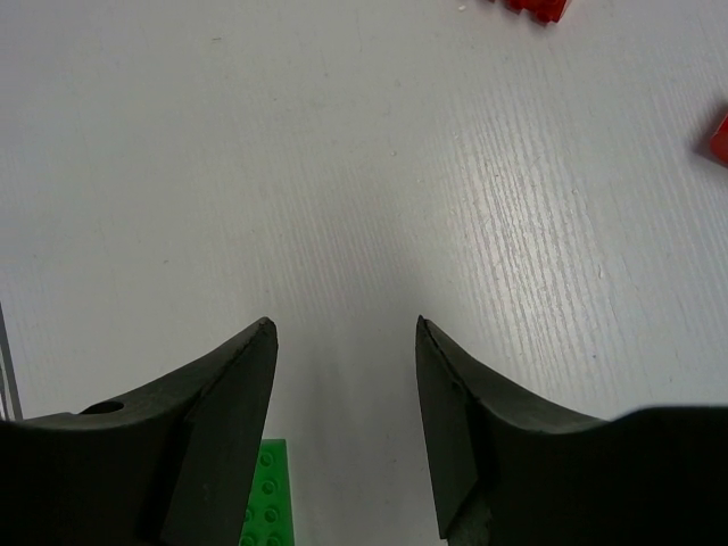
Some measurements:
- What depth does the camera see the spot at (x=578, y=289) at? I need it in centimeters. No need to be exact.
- 24 centimeters from the camera.
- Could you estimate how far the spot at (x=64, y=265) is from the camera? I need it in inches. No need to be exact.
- It's roughly 12 inches from the lens.
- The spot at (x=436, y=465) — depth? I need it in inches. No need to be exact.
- It's 5 inches away.
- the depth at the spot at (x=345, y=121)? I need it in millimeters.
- The depth is 262 millimeters.
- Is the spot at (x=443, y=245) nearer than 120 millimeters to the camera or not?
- no
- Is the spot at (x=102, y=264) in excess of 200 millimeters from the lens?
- yes
